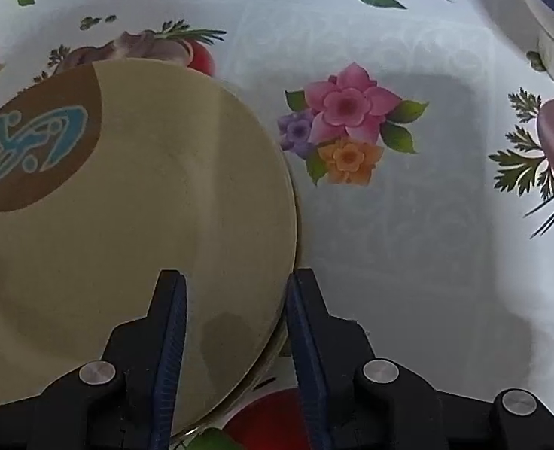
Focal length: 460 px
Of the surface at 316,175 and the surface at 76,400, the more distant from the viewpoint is the surface at 316,175.
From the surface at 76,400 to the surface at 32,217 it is 0.11 m.
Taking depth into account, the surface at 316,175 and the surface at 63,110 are 0.10 m apart.
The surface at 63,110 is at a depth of 0.16 m.
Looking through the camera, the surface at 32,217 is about 0.16 m away.
